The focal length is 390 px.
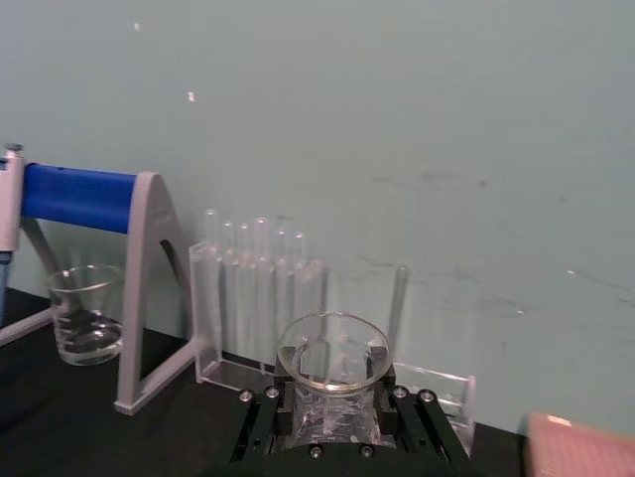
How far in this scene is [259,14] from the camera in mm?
427

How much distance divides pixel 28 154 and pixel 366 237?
1.885 feet

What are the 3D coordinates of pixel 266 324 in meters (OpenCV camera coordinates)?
(-0.066, 0.117, 0.534)

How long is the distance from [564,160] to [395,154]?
0.156m

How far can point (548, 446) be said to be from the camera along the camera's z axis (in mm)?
366

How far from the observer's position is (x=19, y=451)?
0.397m

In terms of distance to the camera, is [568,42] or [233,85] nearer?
[568,42]

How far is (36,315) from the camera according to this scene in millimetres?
637

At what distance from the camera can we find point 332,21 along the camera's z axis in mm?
400

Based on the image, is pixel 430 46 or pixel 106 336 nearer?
pixel 430 46

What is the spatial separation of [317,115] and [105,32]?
322 mm

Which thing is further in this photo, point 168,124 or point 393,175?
point 168,124

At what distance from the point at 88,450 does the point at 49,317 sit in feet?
1.072

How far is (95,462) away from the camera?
15.28 inches

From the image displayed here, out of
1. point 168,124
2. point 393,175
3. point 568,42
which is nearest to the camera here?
point 568,42

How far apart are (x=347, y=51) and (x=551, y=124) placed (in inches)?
8.20

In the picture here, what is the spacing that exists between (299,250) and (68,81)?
1.419 feet

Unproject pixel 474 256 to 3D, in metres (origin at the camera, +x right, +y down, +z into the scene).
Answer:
(0.168, 0.019, 0.410)

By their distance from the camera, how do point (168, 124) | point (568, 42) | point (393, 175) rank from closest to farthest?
point (568, 42) < point (393, 175) < point (168, 124)

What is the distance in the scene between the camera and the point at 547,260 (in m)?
0.384

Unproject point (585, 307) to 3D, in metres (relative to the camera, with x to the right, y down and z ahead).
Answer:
(0.268, 0.068, 0.382)

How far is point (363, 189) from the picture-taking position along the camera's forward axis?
1.430 ft

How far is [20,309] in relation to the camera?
0.676 meters
